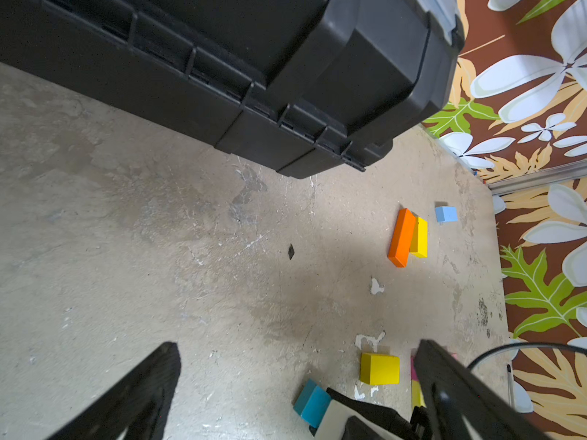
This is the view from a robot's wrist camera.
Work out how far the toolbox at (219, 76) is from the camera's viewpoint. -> 13.9cm
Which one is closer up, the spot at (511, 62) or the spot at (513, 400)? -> The spot at (511, 62)
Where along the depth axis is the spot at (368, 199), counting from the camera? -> 37.0cm
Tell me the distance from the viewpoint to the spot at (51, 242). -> 16.8cm
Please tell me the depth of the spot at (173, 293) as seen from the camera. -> 20.4cm
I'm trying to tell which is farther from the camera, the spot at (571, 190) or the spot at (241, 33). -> The spot at (571, 190)
